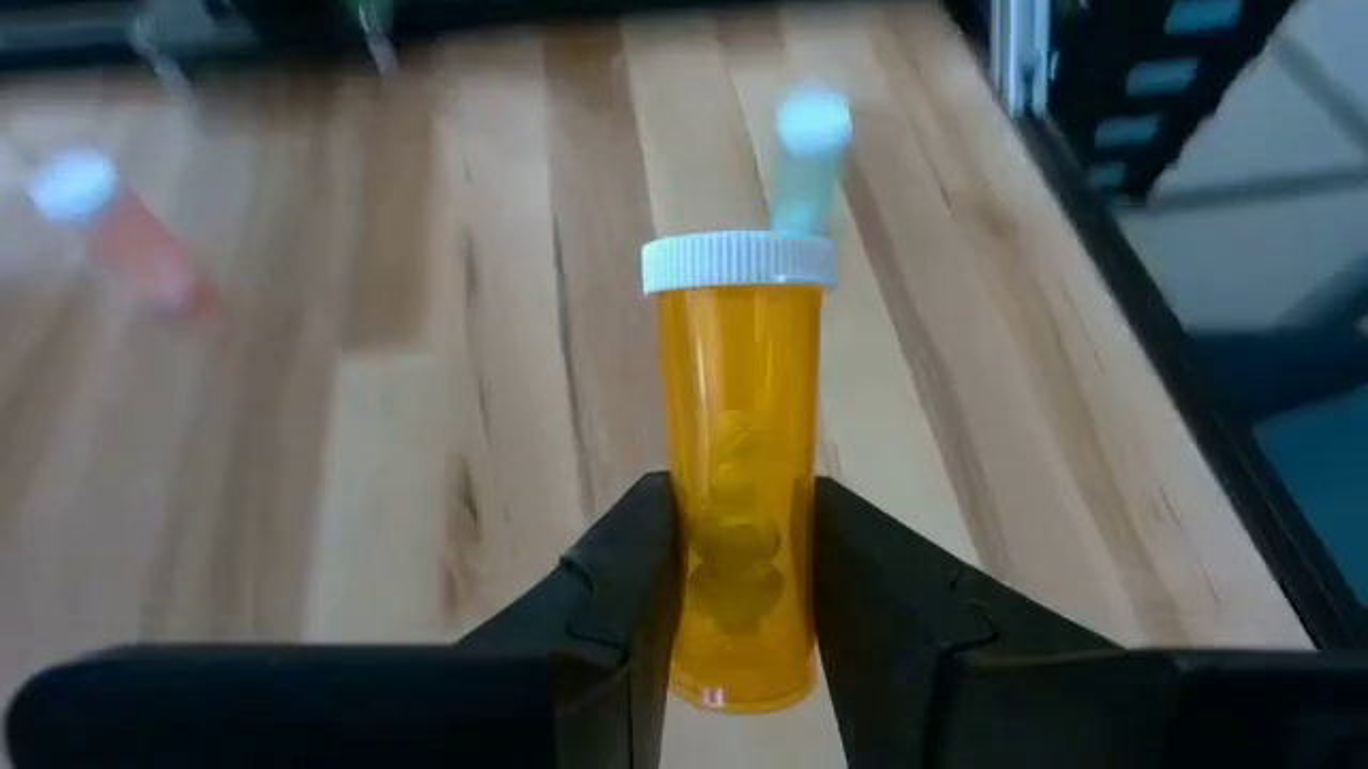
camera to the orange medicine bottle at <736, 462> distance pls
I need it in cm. Looks like 8.9 cm.
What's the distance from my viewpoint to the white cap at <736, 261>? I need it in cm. 8.6 cm from the camera.
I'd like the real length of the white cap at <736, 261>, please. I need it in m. It comes to about 0.026 m.
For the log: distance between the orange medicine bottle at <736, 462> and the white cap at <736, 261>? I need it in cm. They're about 2.5 cm apart.
